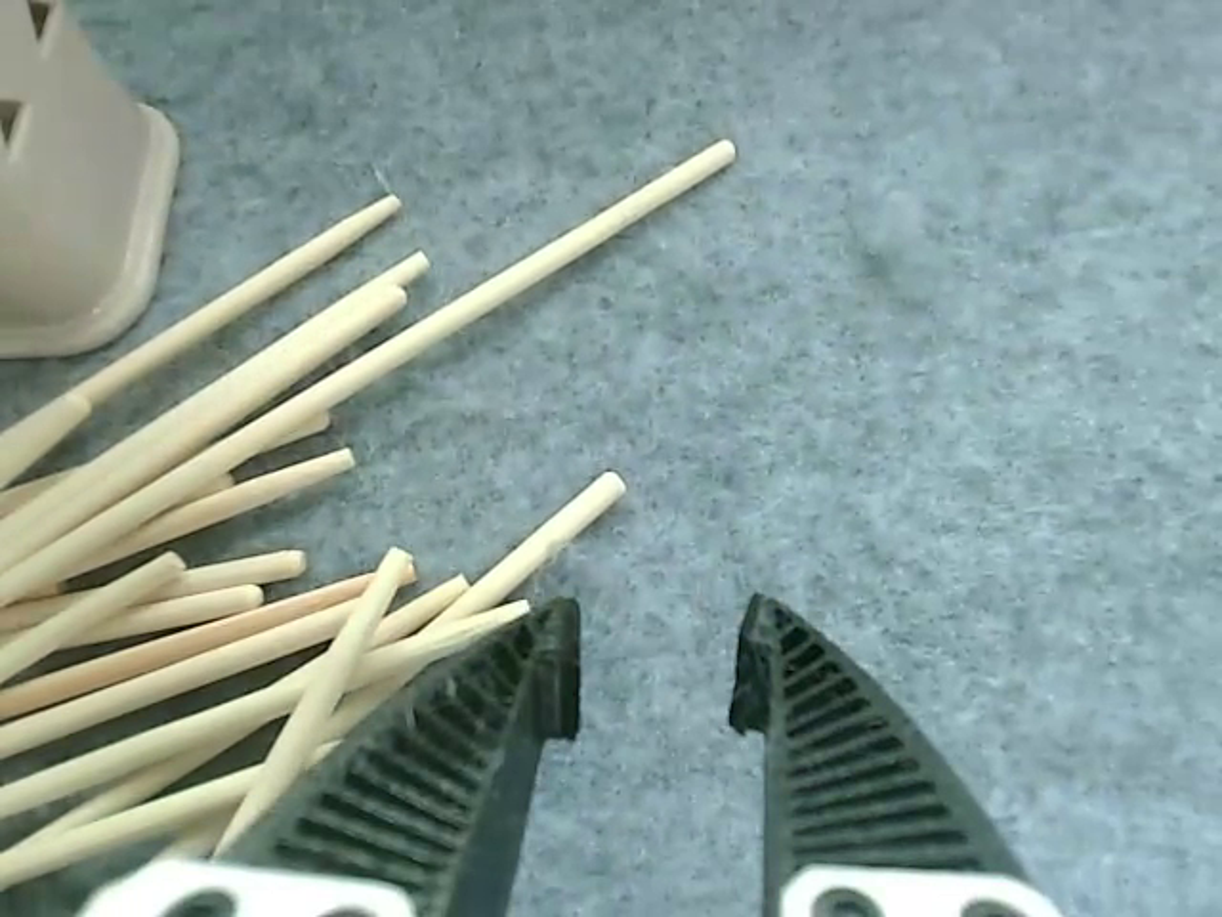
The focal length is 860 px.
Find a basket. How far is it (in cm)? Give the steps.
Pixel: (67, 213)
Edges: (89, 46), (89, 350)
Apparent size = 350 - 46 = 304 px
Real size: about 6.5 cm
Distance = focal length * real size / apparent size = 860 * 6.5 / 304 = 18.4 cm
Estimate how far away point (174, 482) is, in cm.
16.5
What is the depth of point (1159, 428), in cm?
17.3
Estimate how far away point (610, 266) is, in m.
0.195
